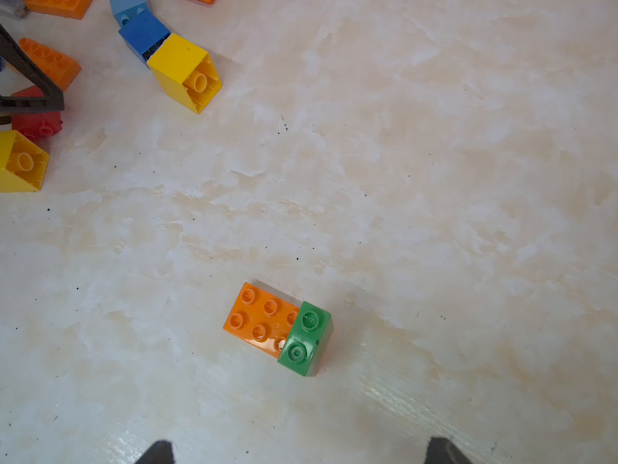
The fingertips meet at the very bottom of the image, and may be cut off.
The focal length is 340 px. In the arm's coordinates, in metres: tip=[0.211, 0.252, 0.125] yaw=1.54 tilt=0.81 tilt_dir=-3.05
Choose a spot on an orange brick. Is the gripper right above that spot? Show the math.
Orange brick: pixel (261, 318)
Going straight down, the gripper lands at: (324, 427)
Error right in the picture ≈ -0.037 m
Error up in the picture ≈ 0.059 m
Picture right, in the arm's axes = (cos(yaw), sin(yaw)) = (cos(1.54), sin(1.54)) = (0.031, 1.000)
Picture up, in the arm's axes = (-sin(yaw), cos(yaw)) = (-1.000, 0.031)
Move = error right × picture right + error up × picture up = -0.037 × (0.031, 1.000) + 0.059 × (-1.000, 0.031) = (-0.060, -0.035) m
New position = tip + move = (0.211, 0.252) + (-0.060, -0.035) = (0.151, 0.217) m
Length of the move = √((-0.060)² + (-0.035)²) = 0.069 m
Lined up (within 0.02 m)? 0.069 ≥ 0.02, so no
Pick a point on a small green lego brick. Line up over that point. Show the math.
Small green lego brick: pixel (312, 328)
Going straight down, the gripper lands at: (324, 427)
Error right in the picture ≈ -0.001 m
Error up in the picture ≈ 0.046 m
Picture right, in the arm's axes = (cos(yaw), sin(yaw)) = (cos(1.54), sin(1.54)) = (0.031, 1.000)
Picture up, in the arm's axes = (-sin(yaw), cos(yaw)) = (-1.000, 0.031)
Move = error right × picture right + error up × picture up = -0.001 × (0.031, 1.000) + 0.046 × (-1.000, 0.031) = (-0.046, 0.000) m
New position = tip + move = (0.211, 0.252) + (-0.046, 0.000) = (0.165, 0.252) m
Length of the move = √((-0.046)² + 0.000²) = 0.046 m
Already lined up (within 0.02 m)? 0.046 ≥ 0.02, so no
